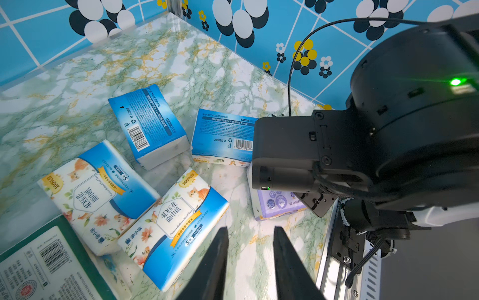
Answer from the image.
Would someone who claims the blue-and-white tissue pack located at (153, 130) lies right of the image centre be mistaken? yes
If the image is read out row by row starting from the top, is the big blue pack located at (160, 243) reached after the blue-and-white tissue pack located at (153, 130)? yes
